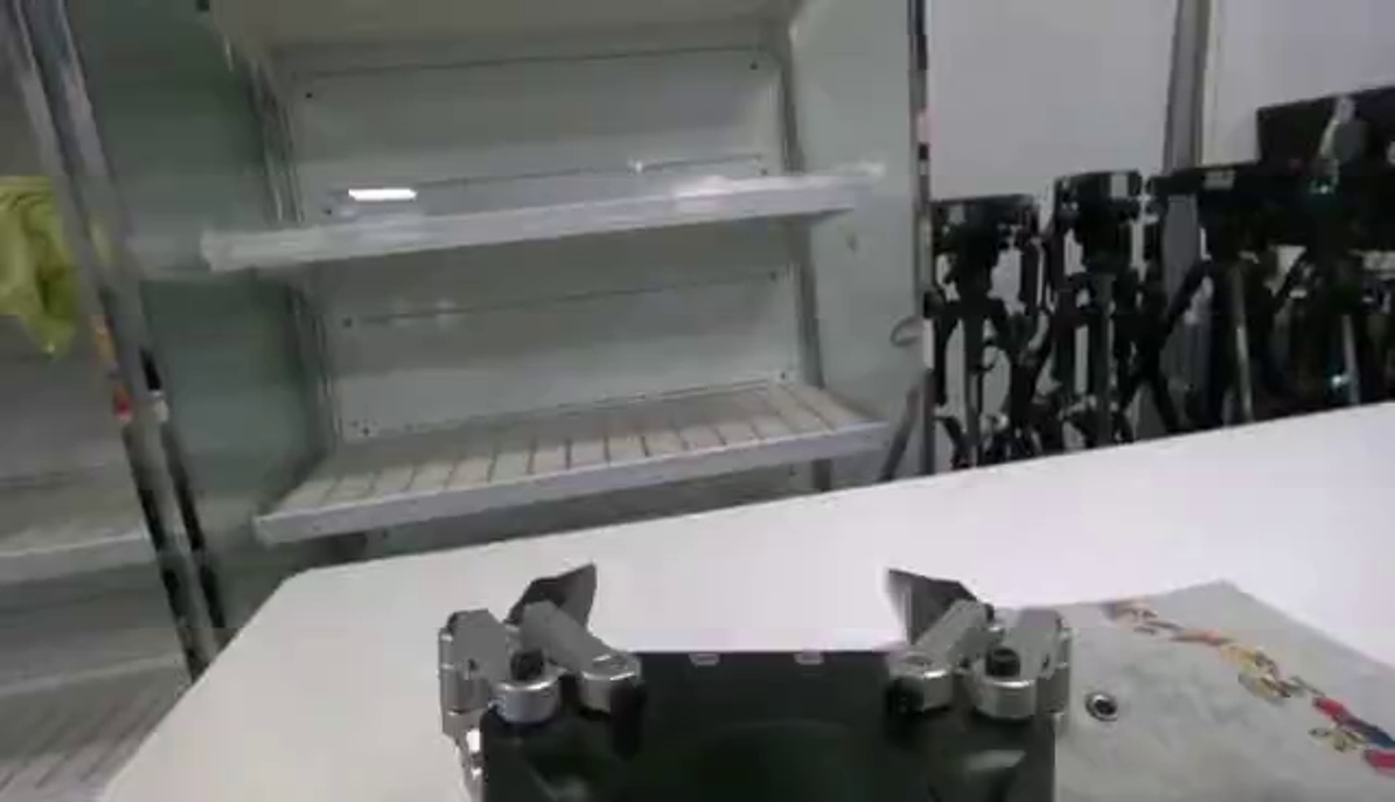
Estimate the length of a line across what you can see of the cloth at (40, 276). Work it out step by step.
Physical span ≈ 20.1 cm
Edges: (40, 177), (40, 347)
Span in the image = 347 - 177 = 170 px
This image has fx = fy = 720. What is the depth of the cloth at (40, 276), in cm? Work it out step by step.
Distance from the camera = focal length × physical span / span in the image = 720 × 20.1 / 170 = 85.1 cm
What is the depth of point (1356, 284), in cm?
128.1
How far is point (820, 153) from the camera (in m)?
1.207
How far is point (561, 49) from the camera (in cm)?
128.0
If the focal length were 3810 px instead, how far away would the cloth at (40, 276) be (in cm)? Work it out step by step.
Distance from the camera = focal length × physical span / span in the image = 3810 × 20.1 / 170 = 450.5 cm
